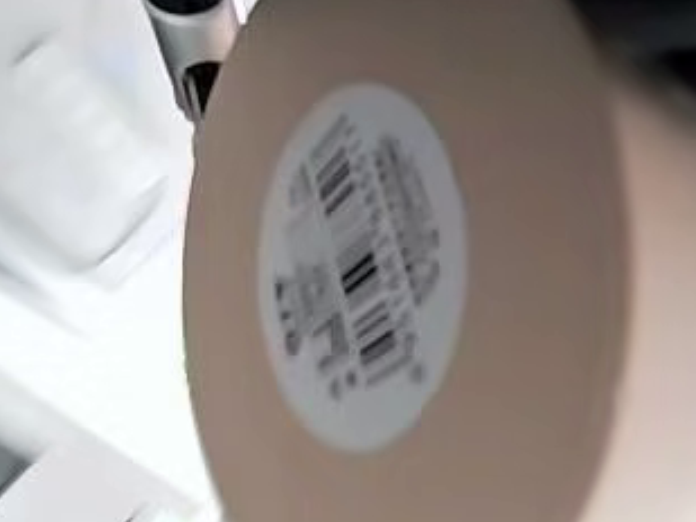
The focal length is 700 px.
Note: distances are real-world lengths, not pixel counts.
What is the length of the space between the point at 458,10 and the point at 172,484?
522 mm

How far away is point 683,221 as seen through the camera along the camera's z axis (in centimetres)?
5.8

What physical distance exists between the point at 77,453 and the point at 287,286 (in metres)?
0.463

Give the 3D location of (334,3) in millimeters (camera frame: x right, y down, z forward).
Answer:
(-1, -30, 84)

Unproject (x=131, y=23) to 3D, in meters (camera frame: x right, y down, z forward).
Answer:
(-0.277, -0.310, 0.980)

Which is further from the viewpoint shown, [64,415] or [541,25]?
[64,415]

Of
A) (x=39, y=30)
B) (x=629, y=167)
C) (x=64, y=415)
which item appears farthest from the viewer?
(x=39, y=30)

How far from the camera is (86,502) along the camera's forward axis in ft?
1.682

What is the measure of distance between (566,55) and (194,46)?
0.266 ft

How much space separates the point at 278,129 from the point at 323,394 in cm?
3.4

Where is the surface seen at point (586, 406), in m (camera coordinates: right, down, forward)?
(0.021, 0.013, 0.059)

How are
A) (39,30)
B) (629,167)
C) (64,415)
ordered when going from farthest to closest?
1. (39,30)
2. (64,415)
3. (629,167)

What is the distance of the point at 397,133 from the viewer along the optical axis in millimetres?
75

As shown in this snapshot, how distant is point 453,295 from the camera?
0.069 meters

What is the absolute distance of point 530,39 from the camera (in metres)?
0.062

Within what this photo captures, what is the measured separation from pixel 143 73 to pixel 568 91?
39.64 inches

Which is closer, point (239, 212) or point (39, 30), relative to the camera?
point (239, 212)

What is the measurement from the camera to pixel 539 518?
6.2 centimetres

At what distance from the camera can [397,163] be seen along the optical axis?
0.075 metres

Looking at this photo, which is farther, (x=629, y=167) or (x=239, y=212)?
(x=239, y=212)

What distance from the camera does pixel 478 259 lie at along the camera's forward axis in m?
0.066

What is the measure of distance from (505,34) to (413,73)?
12 mm

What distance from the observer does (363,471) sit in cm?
7.9
